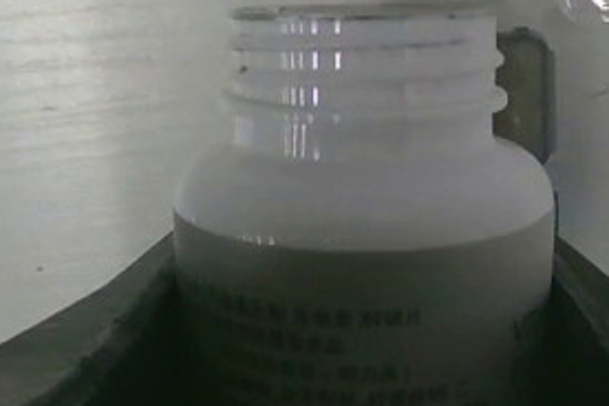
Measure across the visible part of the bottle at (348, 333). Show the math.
Actual size ≈ 4.2 cm
Opposite edges: (188, 333), (532, 333)
Size in the image = 532 - 188 = 344 px
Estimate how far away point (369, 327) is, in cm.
9.4
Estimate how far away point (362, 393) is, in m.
0.095
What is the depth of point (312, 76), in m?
0.096
